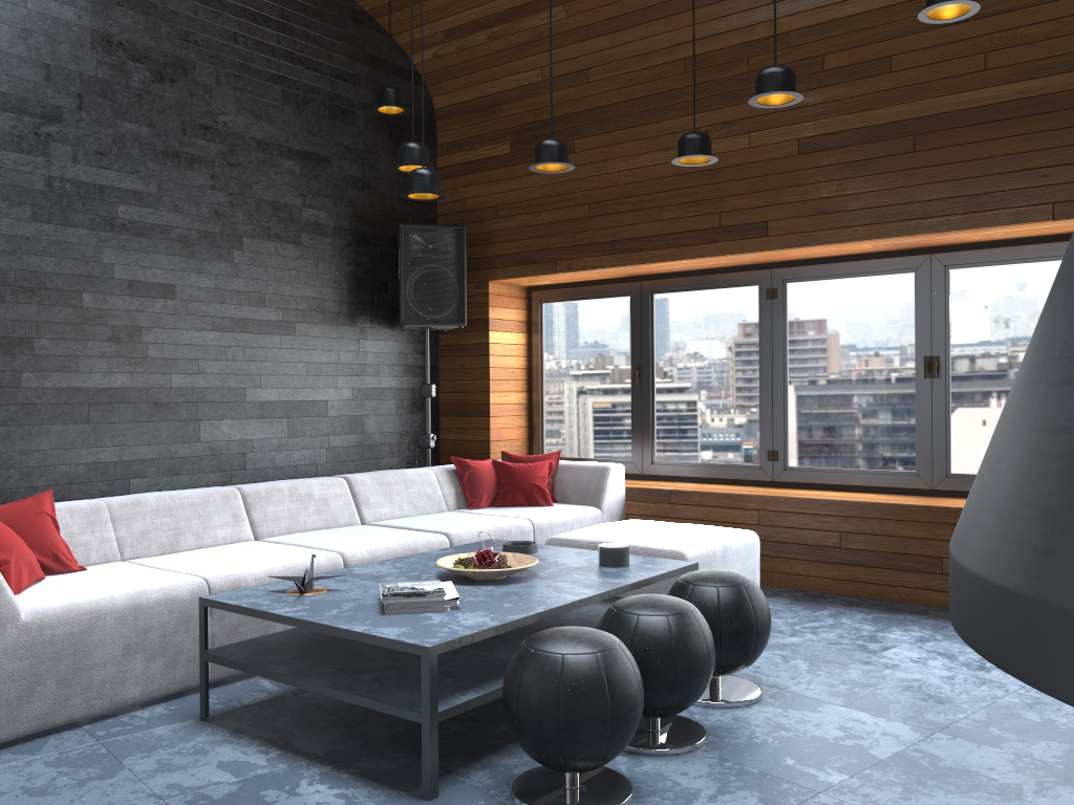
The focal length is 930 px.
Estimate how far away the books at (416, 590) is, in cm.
312.5
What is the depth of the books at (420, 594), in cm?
316.1
